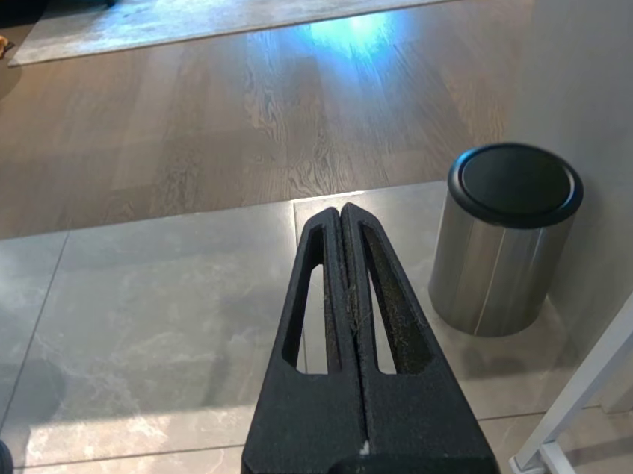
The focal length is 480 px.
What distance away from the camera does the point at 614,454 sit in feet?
2.46

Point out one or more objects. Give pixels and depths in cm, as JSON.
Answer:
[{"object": "steel cylinder", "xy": [503, 240], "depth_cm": 72.8}]

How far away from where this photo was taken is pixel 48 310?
1.04 metres

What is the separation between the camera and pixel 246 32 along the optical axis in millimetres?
1887

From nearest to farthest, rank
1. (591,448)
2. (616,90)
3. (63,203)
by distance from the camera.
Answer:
1. (616,90)
2. (591,448)
3. (63,203)

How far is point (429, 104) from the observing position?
142.9cm

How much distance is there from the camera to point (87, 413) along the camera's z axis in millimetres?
877

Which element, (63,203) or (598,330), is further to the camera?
(63,203)

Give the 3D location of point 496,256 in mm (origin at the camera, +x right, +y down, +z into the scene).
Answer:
(282, 31, 756)

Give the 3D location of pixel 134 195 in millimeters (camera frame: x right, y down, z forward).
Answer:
(-495, -112, 1280)

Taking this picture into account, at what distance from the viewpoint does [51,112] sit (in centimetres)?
162.6

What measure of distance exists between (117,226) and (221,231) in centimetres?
28.1

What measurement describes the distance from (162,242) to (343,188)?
1.533 feet

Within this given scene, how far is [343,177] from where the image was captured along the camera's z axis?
1249 mm

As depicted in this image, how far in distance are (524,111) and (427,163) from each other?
0.34m

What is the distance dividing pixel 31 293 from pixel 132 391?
0.40 meters

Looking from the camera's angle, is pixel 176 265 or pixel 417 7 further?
pixel 417 7

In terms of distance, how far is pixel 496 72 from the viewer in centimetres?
151.0
